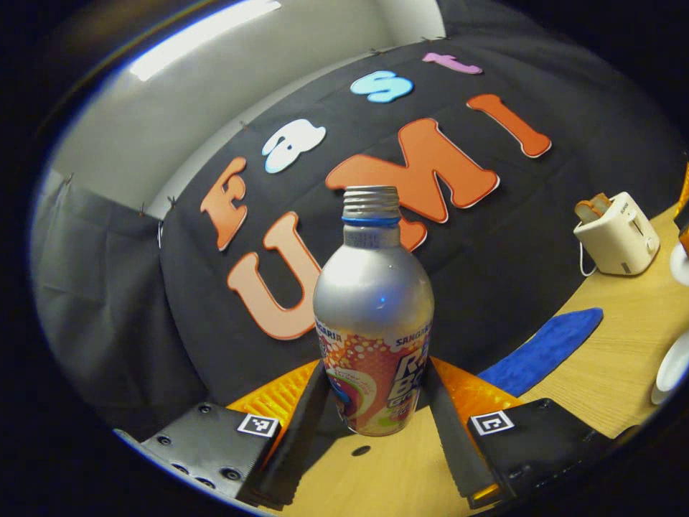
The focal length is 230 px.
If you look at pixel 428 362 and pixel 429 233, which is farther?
pixel 429 233

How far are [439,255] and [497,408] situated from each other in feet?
1.433

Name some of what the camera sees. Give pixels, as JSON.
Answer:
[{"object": "blue cloth", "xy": [546, 348]}, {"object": "white teacup", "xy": [679, 359]}, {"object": "silver water bottle", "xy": [374, 316]}]

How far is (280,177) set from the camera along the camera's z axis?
0.630 m

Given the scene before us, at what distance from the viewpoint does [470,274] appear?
44.3cm

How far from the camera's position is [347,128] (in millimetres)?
611

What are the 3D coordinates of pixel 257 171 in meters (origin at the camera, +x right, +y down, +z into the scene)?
(-0.295, -0.326, 0.674)

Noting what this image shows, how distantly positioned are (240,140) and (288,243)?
640mm

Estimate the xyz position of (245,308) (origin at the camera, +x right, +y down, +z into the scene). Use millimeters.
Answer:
(-273, 151, 575)

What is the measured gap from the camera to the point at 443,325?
43.5 centimetres

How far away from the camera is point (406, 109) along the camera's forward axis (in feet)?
1.915

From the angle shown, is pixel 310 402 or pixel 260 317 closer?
pixel 310 402

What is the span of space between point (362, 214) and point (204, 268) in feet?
2.398

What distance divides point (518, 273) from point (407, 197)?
0.334 m

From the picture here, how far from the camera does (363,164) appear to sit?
555 mm

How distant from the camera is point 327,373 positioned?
11.8cm

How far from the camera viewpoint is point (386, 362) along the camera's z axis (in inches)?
3.73

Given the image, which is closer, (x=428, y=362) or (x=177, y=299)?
(x=428, y=362)
